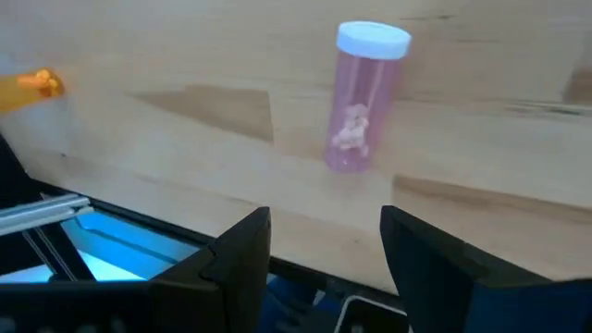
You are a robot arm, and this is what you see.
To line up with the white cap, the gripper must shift right.
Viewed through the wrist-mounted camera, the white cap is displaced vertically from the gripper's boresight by 61 mm up.
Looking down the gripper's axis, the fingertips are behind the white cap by 18 mm.
